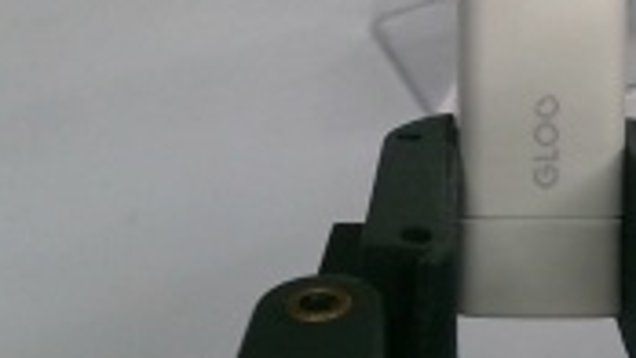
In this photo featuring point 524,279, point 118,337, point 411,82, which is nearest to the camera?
point 524,279

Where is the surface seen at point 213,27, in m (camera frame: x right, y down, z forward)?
(-0.030, -0.046, 0.251)

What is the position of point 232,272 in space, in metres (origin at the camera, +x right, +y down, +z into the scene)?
(-0.020, 0.023, 0.207)

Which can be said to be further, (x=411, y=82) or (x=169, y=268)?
(x=411, y=82)

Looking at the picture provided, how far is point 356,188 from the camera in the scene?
0.22 m

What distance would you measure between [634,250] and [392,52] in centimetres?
17.9

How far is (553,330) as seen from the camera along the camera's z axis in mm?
200

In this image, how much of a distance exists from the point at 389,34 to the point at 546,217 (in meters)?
0.18

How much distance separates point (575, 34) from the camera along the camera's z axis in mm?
75

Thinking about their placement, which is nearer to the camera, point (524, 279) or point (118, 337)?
point (524, 279)

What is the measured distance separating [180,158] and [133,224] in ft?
0.07

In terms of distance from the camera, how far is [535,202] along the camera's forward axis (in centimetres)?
7.8

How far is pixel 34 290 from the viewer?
0.666 feet

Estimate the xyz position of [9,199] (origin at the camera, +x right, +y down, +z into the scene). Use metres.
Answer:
(-0.075, 0.005, 0.216)

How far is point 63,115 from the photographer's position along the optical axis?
0.758ft

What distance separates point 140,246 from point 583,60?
0.15 m

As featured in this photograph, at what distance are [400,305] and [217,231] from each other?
151 mm

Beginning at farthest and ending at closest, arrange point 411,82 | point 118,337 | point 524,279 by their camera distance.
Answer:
point 411,82 → point 118,337 → point 524,279

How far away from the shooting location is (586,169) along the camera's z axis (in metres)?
0.08

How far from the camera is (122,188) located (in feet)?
0.72

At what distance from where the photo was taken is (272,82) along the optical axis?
241 mm

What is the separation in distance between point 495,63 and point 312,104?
16.2cm
